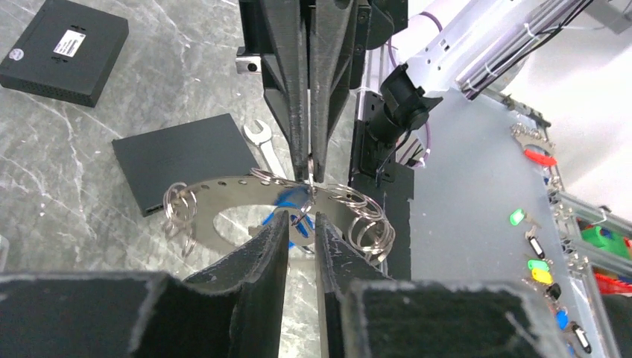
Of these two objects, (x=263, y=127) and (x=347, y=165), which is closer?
(x=263, y=127)

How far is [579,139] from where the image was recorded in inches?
48.00

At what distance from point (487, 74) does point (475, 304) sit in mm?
865

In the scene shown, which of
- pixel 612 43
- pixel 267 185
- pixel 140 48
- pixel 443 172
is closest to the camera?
pixel 267 185

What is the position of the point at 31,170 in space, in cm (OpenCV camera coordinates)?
(-32.7, -1.2, 36.7)

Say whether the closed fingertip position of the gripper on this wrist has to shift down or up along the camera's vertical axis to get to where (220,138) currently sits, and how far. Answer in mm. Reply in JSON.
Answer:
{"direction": "up", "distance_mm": 77}

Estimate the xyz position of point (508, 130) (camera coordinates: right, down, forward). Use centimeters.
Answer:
(49.1, -12.7, 81.1)

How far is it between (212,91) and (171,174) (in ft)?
0.574

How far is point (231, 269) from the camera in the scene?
82 mm

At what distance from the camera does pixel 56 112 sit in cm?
40.6

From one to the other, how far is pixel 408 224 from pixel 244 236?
272 millimetres

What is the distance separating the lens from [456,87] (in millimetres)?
807

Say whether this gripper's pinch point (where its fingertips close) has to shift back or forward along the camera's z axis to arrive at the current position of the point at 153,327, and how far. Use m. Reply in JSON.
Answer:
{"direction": "back", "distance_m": 0.116}

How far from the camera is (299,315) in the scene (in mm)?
407

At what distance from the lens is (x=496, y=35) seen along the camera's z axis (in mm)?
403

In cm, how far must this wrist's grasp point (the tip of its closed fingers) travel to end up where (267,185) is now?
2.8

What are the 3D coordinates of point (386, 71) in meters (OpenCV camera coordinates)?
(0.160, -0.244, 0.719)

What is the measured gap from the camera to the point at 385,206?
53.6 centimetres

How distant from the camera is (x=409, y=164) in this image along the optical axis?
1.989ft

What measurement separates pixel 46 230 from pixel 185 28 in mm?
387

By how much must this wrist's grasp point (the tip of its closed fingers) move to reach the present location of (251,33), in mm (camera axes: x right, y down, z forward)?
(-32, -106, 43)

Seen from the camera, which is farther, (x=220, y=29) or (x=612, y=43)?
(x=612, y=43)

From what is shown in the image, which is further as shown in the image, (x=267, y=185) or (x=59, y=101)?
(x=59, y=101)

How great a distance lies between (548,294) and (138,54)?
819 mm

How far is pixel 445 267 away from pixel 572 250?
0.358m

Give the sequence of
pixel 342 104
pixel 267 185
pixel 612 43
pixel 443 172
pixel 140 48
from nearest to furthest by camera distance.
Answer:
pixel 267 185
pixel 342 104
pixel 140 48
pixel 443 172
pixel 612 43

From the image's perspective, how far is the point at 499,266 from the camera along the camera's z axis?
0.577m
